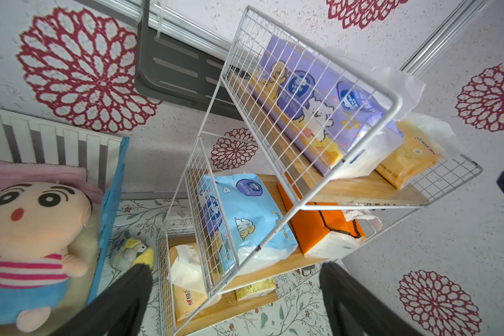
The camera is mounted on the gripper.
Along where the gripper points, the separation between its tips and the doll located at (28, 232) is 0.12 m.
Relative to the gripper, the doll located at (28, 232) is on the left.
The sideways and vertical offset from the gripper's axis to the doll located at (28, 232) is 0.27 m to the left and 0.09 m down.
